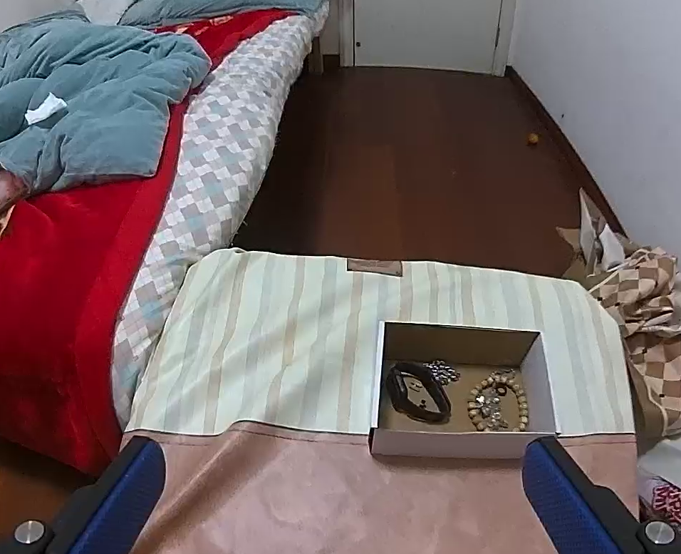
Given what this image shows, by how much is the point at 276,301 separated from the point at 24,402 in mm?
427

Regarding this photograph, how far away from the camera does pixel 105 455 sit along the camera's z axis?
547 mm

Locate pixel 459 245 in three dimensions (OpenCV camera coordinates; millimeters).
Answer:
(360, -98, 1297)

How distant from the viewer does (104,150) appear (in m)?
0.669

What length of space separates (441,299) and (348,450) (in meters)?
0.233

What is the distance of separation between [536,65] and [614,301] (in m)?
1.622

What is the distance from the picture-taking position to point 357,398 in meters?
0.467

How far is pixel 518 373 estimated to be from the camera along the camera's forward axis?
48.0cm

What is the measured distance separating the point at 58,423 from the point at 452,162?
152.0cm

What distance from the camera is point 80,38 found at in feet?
2.853

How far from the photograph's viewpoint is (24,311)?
48.3 cm

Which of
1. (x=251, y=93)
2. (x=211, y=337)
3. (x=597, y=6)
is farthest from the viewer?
(x=597, y=6)

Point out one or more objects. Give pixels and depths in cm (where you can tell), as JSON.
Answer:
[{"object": "open cardboard box", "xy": [463, 443], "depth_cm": 38.2}, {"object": "beaded bracelet", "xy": [498, 400]}, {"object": "blue quilt", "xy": [39, 127], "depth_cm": 69.6}, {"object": "black band", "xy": [414, 393]}]

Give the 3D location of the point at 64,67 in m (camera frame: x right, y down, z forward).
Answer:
(-0.685, -0.540, 0.843)

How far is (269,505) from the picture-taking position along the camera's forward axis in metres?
0.386

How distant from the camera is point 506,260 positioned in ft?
4.118

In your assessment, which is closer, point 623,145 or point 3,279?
point 3,279

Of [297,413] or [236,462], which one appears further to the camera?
[297,413]
